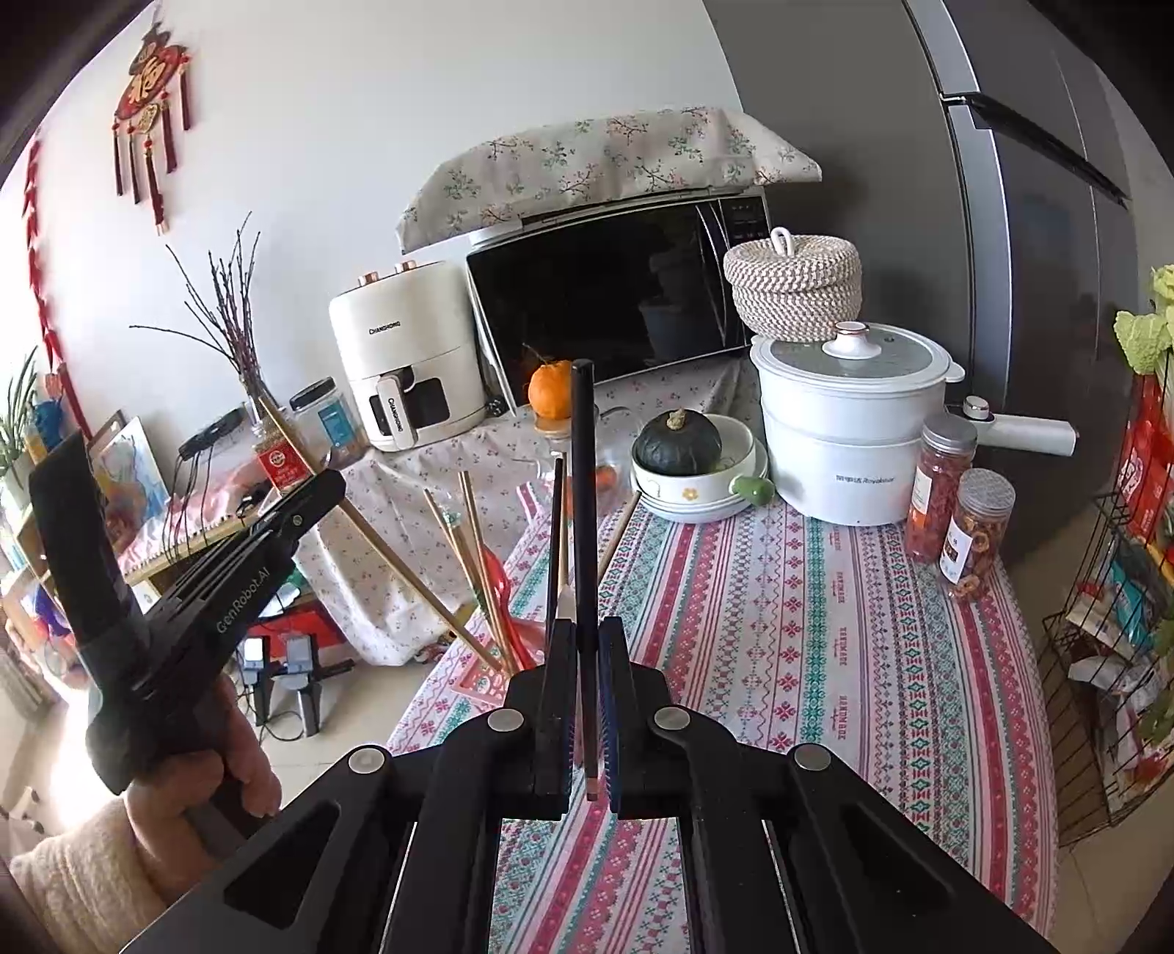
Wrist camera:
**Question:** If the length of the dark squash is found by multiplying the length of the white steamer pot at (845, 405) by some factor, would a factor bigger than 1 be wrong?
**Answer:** yes

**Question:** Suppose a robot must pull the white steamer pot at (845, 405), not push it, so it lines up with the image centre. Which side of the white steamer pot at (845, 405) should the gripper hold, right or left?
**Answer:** left

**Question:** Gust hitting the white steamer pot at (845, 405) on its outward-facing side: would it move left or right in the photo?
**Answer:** left

